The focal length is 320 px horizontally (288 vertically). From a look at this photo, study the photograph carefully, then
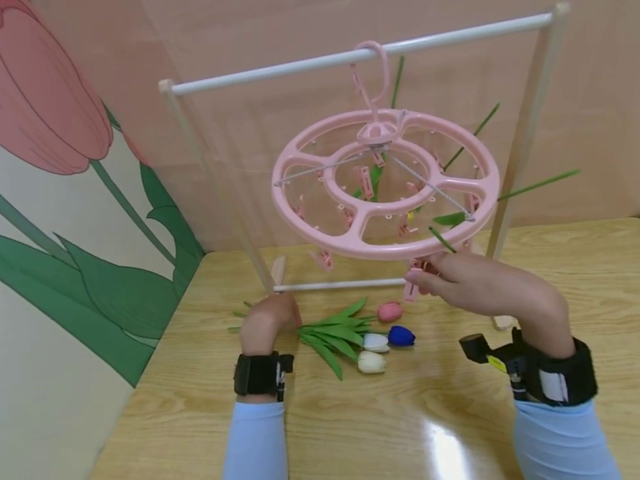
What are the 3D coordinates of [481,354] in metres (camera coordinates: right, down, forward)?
(0.166, 0.130, 0.319)

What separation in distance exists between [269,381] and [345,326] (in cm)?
17.9

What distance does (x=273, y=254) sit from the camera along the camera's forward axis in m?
0.78

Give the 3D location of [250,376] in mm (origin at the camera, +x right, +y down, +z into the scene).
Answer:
(-88, 191, 403)

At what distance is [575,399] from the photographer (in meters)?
0.26

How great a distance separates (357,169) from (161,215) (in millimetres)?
453

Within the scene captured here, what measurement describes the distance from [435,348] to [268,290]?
344 millimetres

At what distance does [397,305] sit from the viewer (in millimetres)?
571

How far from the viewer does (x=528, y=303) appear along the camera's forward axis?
265 millimetres

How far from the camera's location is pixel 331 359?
0.53m

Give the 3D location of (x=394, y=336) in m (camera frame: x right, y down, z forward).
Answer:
(0.126, 0.179, 0.525)

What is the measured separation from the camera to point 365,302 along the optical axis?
2.017 feet

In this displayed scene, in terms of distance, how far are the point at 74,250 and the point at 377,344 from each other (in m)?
0.50

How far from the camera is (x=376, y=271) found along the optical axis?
0.67m

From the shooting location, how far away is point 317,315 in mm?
619

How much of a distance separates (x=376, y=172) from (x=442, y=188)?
0.20 meters

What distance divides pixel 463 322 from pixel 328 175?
15.21 inches

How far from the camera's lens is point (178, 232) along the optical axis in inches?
29.61
